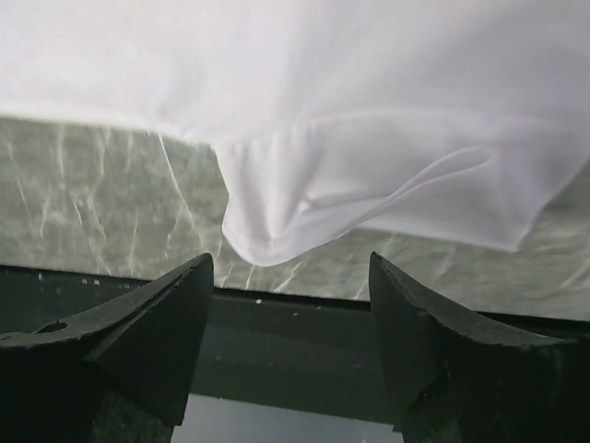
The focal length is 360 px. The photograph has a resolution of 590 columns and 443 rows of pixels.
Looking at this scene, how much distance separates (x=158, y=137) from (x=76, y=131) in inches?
2.16

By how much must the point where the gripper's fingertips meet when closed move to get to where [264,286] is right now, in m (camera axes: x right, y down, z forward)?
(-0.021, 0.027, 0.098)

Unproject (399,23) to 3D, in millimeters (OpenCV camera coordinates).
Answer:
(42, -85, 157)

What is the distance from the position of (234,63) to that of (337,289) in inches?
5.76

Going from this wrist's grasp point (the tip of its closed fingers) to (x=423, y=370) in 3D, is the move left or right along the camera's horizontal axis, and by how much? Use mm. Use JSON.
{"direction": "right", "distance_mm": 33}

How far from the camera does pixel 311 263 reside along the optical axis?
0.229 m

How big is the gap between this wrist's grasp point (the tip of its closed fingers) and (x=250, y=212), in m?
0.079

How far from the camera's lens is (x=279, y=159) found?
0.199 meters

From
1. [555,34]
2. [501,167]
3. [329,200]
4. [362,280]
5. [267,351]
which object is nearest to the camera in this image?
[555,34]

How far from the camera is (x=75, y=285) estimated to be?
0.930ft

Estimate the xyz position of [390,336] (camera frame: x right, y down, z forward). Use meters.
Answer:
(0.028, 0.036, 0.113)

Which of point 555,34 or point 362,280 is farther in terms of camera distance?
point 362,280

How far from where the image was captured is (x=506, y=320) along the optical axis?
0.726 ft

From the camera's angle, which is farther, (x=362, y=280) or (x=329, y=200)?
(x=362, y=280)

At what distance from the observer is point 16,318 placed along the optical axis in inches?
12.55

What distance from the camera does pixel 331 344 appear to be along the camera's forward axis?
257mm

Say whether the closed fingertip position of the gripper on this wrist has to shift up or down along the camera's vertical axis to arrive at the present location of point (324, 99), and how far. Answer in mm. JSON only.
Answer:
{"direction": "up", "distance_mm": 78}

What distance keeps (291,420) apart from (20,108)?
0.306 meters

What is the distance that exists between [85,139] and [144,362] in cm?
18.2

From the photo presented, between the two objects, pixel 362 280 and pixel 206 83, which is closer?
pixel 206 83

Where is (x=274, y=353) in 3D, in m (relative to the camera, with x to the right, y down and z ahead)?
(-0.021, 0.101, 0.273)

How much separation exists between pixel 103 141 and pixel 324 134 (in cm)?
13.4

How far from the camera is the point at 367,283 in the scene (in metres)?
0.228

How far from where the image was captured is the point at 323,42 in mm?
167

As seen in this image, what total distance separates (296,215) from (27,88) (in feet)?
0.569

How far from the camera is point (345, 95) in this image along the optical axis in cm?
17.6

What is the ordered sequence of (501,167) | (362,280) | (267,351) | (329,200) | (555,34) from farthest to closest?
(267,351) > (362,280) > (329,200) > (501,167) > (555,34)
